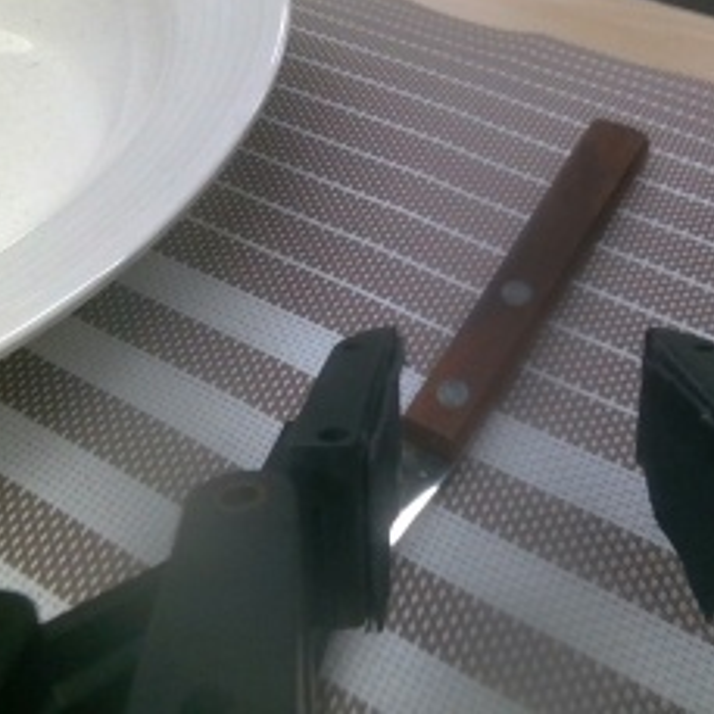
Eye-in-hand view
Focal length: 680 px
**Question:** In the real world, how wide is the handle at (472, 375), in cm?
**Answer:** 1.3 centimetres

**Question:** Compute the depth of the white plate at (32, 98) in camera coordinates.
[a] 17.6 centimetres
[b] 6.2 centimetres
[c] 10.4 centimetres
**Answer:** [a]

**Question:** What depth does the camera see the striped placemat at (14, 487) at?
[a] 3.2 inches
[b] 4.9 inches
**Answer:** [b]

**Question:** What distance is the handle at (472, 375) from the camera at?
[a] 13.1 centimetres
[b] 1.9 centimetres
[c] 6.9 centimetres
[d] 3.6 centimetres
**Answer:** [a]

